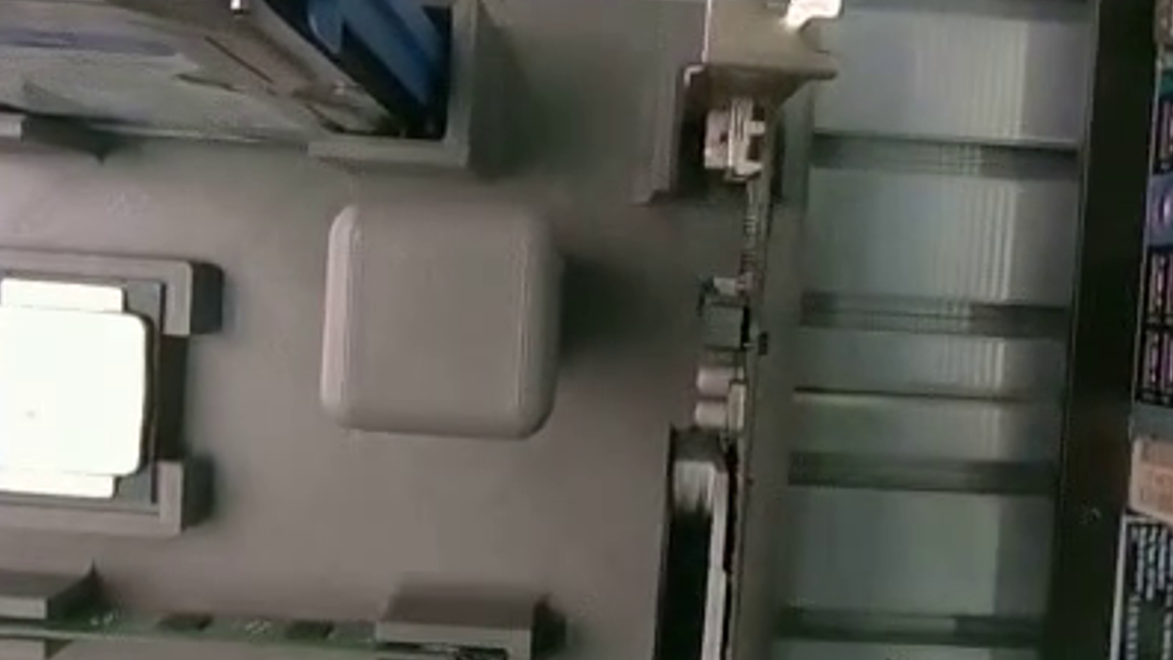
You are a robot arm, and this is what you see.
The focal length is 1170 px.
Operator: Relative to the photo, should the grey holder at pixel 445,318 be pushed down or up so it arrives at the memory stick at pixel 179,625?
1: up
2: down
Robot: 2
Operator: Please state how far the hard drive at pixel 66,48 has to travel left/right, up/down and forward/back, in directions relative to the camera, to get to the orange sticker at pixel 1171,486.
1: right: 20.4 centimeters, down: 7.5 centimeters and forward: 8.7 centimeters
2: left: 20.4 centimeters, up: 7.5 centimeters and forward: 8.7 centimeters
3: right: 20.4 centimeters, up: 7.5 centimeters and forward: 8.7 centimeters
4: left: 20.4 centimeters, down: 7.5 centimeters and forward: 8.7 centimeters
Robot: 1
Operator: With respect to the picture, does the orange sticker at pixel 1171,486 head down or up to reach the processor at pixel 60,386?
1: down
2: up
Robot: 2
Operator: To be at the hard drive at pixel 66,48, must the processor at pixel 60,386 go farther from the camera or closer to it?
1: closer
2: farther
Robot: 1
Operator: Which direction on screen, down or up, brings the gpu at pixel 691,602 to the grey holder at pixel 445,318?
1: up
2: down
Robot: 1
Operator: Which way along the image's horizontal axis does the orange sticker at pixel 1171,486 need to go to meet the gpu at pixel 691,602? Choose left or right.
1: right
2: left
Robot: 2
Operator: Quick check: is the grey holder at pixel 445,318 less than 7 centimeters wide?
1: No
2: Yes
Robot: 2
